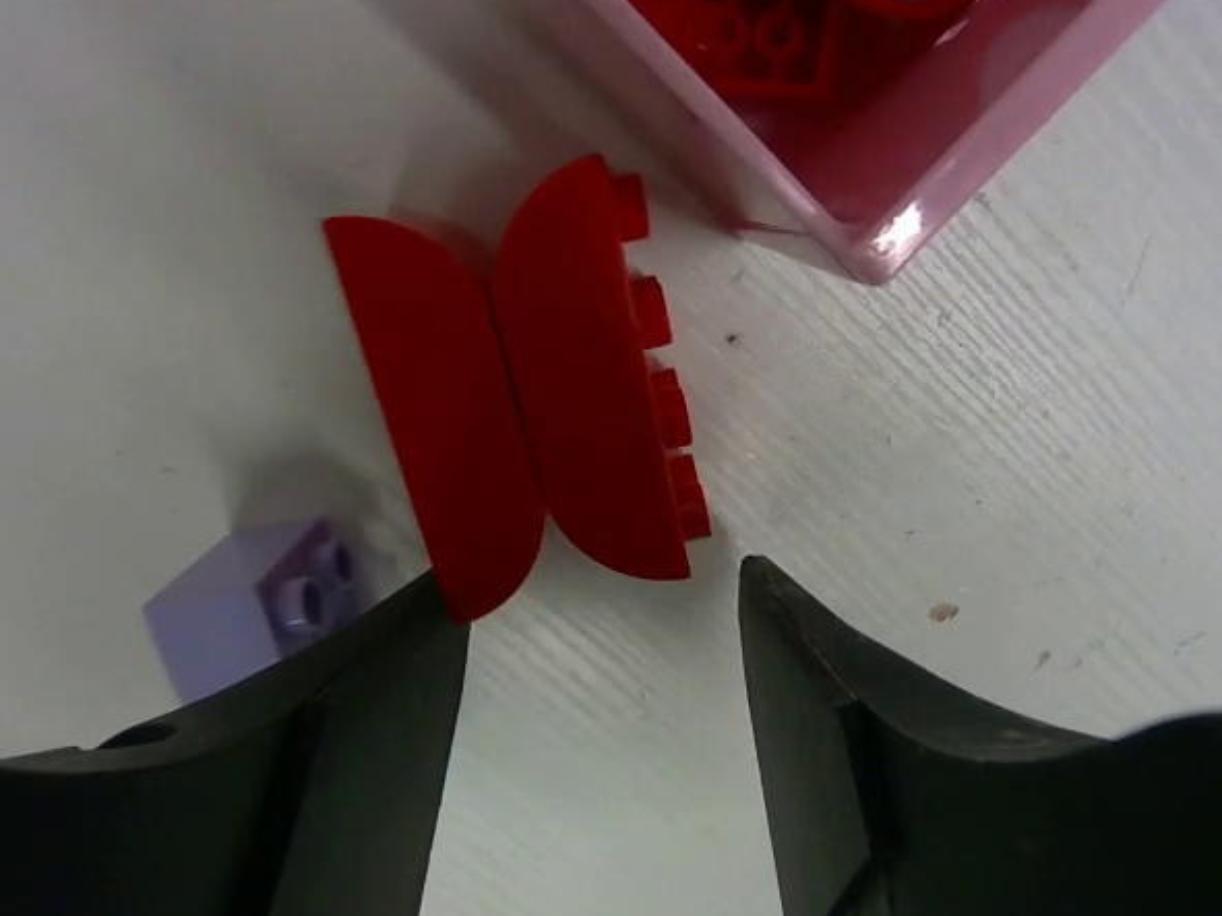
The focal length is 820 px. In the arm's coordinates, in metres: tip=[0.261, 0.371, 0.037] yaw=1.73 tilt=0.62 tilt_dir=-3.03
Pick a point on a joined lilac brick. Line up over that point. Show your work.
Joined lilac brick: pixel (271, 588)
Spot straight below the gripper: (604, 559)
Gap right in the image ≈ -0.055 m
Gap up in the image ≈ 0.004 m
Image right, in the arm's axes = (cos(yaw), sin(yaw)) = (cos(1.73), sin(1.73)) = (-0.159, 0.987)
Image up, in the arm's axes = (-sin(yaw), cos(yaw)) = (-0.987, -0.159)
Move = gap right × image right + gap up × image up = -0.055 × (-0.159, 0.987) + 0.004 × (-0.987, -0.159) = (0.005, -0.055) m
Target = tip + move = (0.261, 0.371) + (0.005, -0.055) = (0.266, 0.316) m
Length of the move = √(0.005² + (-0.055)²) = 0.055 m
Already lined up (within 0.02 m)? 0.055 ≥ 0.02, so no
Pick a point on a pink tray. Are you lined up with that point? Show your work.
Pink tray: pixel (865, 180)
Spot straight below the gripper: (604, 559)
Gap right in the image ≈ 0.026 m
Gap up in the image ≈ 0.063 m
Image right, in the arm's axes = (cos(yaw), sin(yaw)) = (cos(1.73), sin(1.73)) = (-0.159, 0.987)
Image up, in the arm's axes = (-sin(yaw), cos(yaw)) = (-0.987, -0.159)
Move = gap right × image right + gap up × image up = 0.026 × (-0.159, 0.987) + 0.063 × (-0.987, -0.159) = (-0.066, 0.016) m
Target = tip + move = (0.261, 0.371) + (-0.066, 0.016) = (0.195, 0.387) m
Length of the move = √((-0.066)² + 0.016²) = 0.068 m
Lined up (within 0.02 m)? 0.068 ≥ 0.02, so no
